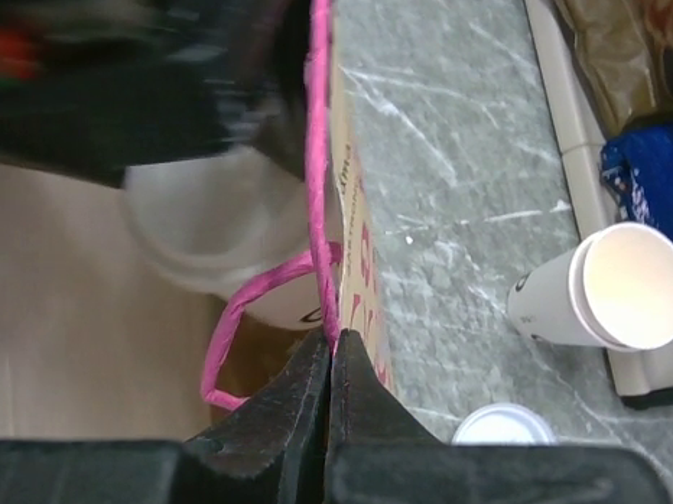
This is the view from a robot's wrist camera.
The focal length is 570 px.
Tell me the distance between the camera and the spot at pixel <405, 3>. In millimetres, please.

Looking through the camera, the spot at pixel <405, 3> is about 540 mm away.

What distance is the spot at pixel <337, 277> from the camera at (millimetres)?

Looking through the camera, the spot at pixel <337, 277> is about 134 mm away.

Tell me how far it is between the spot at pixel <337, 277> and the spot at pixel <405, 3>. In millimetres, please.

The vector from the spot at pixel <337, 277> to the spot at pixel <405, 3> has a length of 476 mm.

